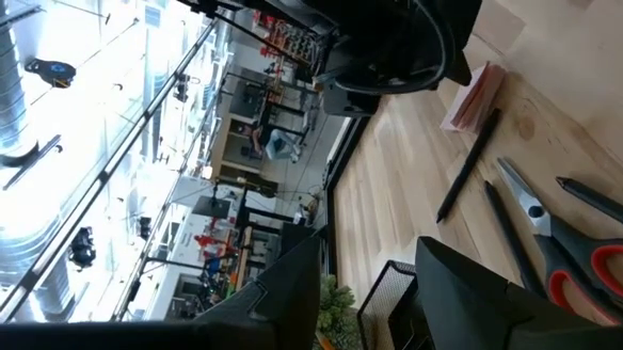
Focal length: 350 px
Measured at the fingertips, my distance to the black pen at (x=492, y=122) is 0.309 m.
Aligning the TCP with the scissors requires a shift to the right.
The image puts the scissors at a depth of 0.240 m.
